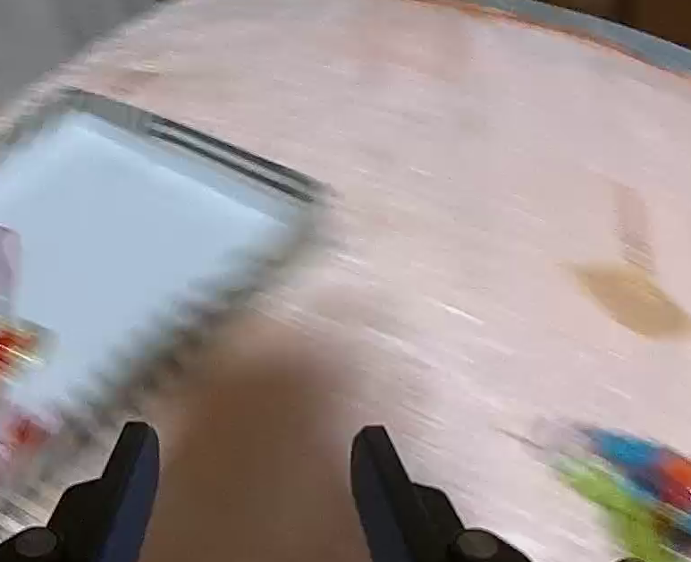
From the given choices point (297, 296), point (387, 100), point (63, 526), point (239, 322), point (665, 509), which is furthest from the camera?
point (387, 100)

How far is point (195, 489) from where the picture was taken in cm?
18.8

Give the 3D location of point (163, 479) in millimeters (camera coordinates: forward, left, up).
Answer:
(189, 67, -75)

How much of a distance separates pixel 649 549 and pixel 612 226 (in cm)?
18.1

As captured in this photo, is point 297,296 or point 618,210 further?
point 618,210

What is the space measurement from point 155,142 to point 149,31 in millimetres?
259

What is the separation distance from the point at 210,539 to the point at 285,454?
43 mm

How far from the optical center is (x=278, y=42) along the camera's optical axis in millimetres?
442

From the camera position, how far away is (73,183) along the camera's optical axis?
0.311 meters

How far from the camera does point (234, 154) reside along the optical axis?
0.881 ft

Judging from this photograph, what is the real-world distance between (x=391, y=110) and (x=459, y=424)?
230 mm

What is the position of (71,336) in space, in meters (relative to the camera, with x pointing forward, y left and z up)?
(0.231, 0.126, -0.025)

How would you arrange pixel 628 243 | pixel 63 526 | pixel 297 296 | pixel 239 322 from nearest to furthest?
pixel 63 526, pixel 239 322, pixel 297 296, pixel 628 243

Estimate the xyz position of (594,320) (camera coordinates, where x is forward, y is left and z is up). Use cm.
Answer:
(24.2, -11.9, -1.8)

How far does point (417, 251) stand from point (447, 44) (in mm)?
257

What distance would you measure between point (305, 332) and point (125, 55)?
364mm

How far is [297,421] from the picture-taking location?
20.8 cm

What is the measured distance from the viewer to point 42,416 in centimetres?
20.2

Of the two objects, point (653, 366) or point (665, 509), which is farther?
point (653, 366)

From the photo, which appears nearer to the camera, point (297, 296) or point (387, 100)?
point (297, 296)

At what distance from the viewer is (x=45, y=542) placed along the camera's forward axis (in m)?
0.067

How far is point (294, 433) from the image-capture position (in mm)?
205

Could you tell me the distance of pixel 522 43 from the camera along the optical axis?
17.42 inches
